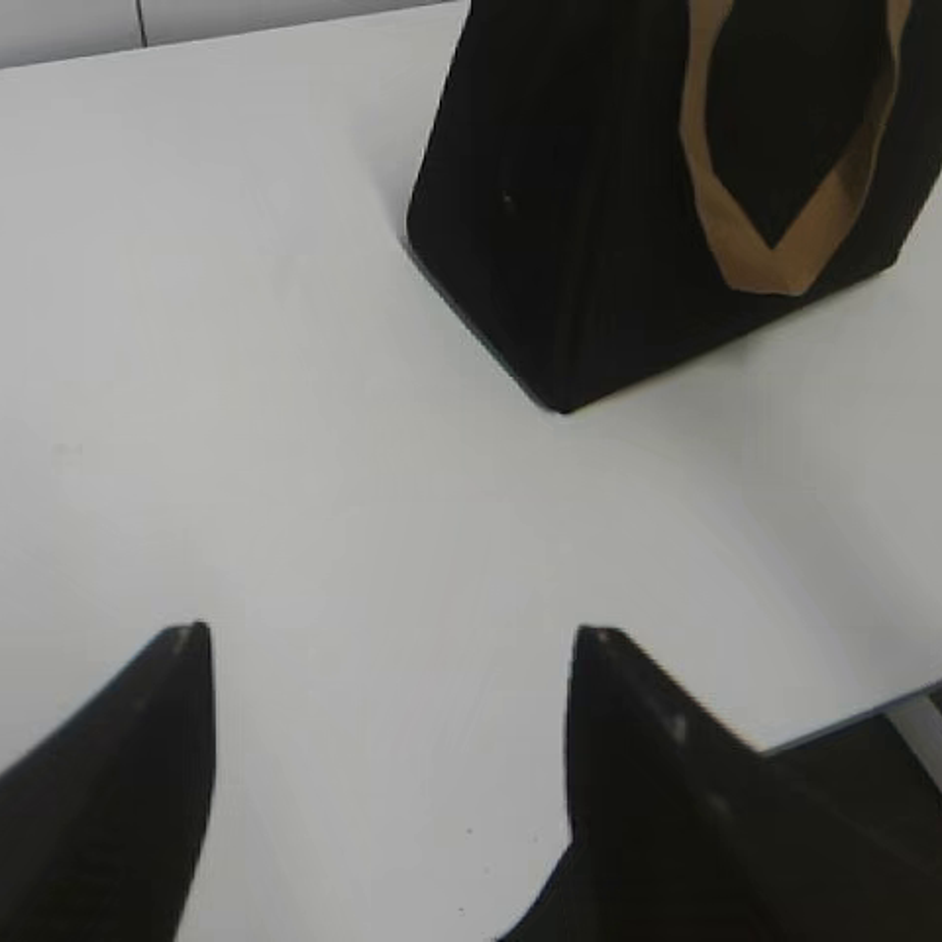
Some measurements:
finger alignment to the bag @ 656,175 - Right 10.8 cm, up 3.2 cm.
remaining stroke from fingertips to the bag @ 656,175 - 29.4 cm.
